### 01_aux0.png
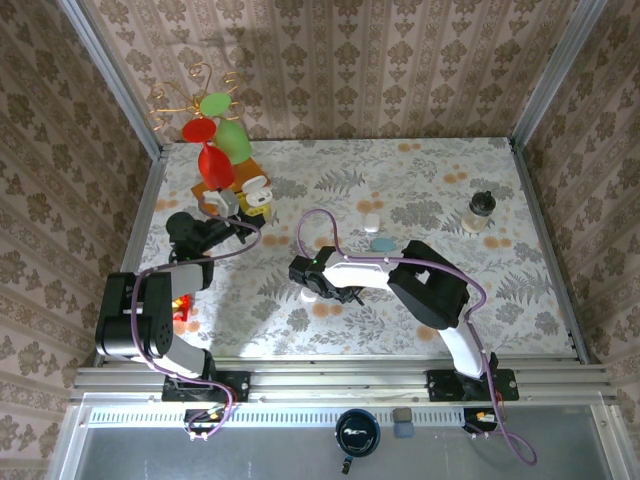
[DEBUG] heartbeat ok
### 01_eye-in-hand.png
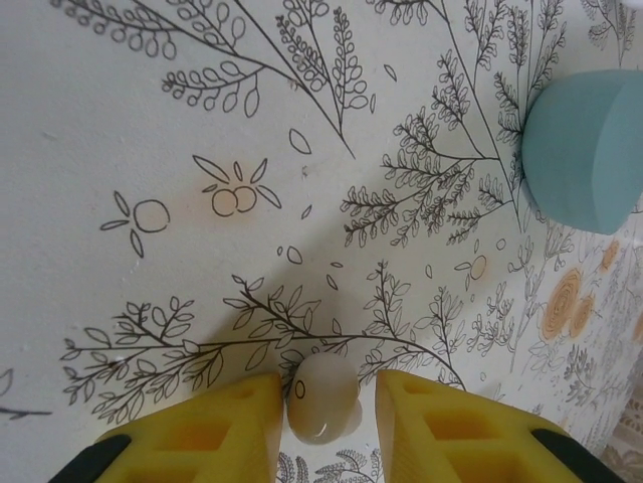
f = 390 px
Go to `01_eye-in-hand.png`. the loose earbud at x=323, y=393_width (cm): 1.7
